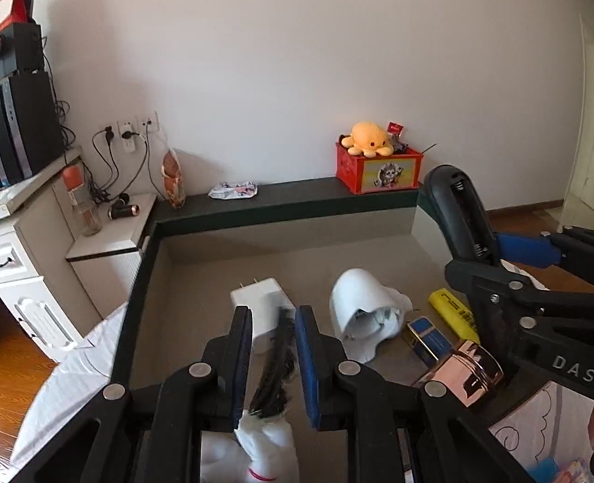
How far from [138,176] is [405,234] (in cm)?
108.7

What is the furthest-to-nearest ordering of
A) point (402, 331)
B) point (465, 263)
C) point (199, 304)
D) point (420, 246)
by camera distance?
point (420, 246) → point (199, 304) → point (402, 331) → point (465, 263)

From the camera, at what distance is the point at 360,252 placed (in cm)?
29.1

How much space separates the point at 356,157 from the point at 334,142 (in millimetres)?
211

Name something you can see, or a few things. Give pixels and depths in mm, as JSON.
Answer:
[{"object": "white curved shell", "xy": [361, 307], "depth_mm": 169}, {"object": "small blue box", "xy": [429, 339], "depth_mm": 181}, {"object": "white charger", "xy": [260, 301], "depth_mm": 206}, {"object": "white plush toy", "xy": [263, 446], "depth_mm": 99}, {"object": "remote", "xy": [461, 214], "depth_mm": 140}, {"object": "green-rimmed box", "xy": [138, 297], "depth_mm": 176}]

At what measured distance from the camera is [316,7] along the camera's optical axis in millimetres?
849

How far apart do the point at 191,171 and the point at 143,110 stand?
1.080 feet

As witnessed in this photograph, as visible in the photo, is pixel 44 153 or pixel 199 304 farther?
pixel 44 153

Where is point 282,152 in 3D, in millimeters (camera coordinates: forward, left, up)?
(1157, 57, 371)

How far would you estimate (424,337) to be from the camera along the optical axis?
7.20 inches

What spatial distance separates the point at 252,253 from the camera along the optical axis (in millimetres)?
280

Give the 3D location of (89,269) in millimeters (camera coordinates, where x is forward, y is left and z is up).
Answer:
(798, 720, -99)

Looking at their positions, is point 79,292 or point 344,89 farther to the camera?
point 344,89

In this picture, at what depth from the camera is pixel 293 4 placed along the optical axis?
0.82 meters

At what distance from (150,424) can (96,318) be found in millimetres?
1142

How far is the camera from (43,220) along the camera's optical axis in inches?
24.87

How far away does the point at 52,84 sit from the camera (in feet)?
2.26

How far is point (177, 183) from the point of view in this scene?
1.01m
